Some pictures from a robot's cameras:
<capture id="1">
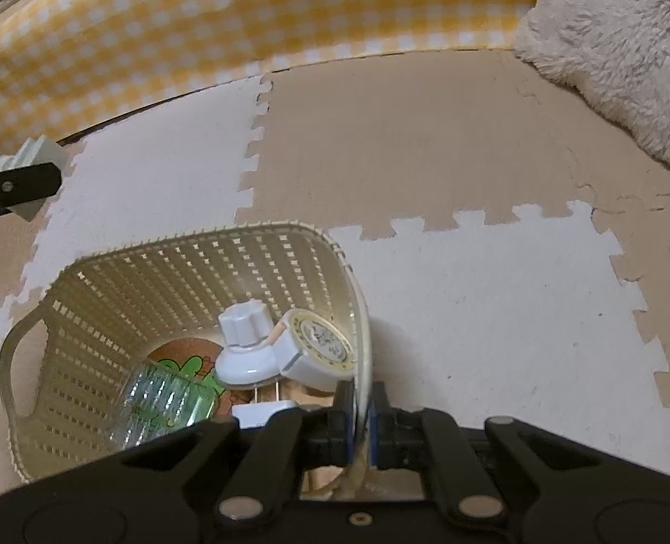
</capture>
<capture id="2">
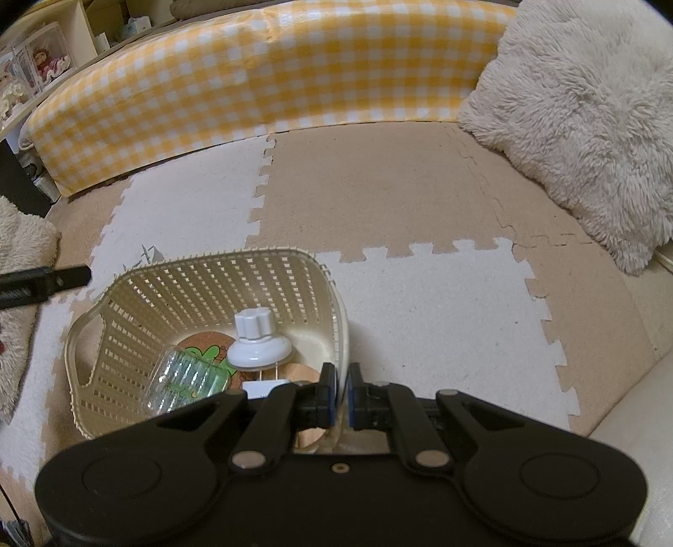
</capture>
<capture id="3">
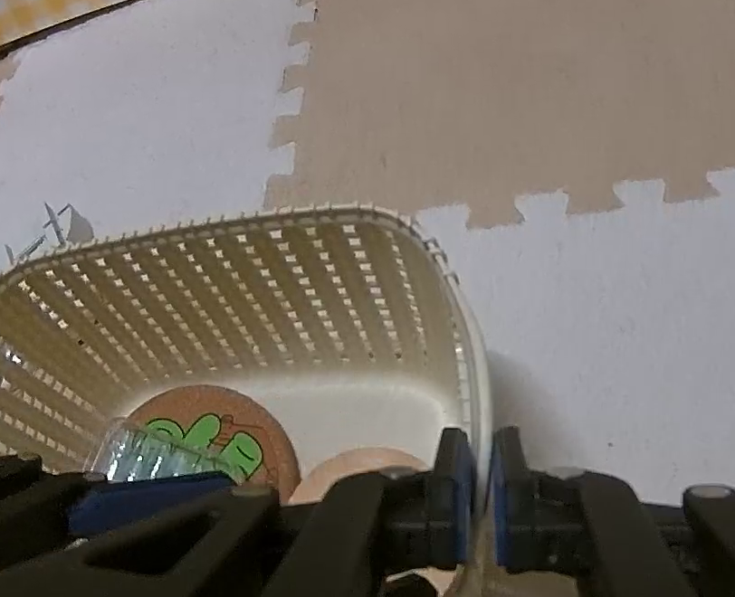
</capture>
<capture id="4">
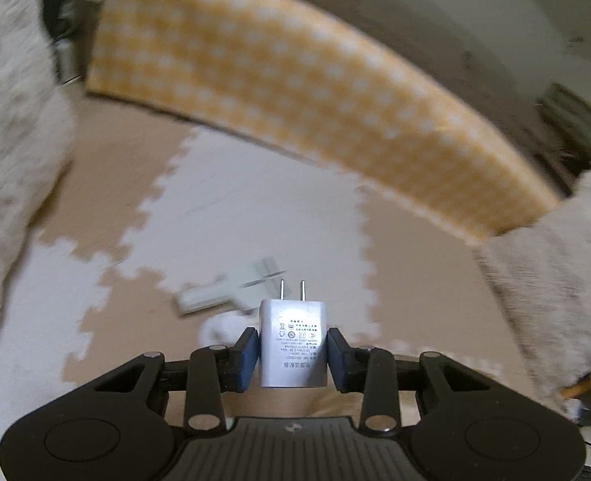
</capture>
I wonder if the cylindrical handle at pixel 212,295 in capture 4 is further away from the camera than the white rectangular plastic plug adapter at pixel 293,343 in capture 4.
yes
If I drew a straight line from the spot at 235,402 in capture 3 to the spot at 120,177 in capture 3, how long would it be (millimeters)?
roughly 188 millimeters
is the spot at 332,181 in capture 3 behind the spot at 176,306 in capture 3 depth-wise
yes
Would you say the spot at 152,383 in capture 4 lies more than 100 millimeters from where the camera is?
no
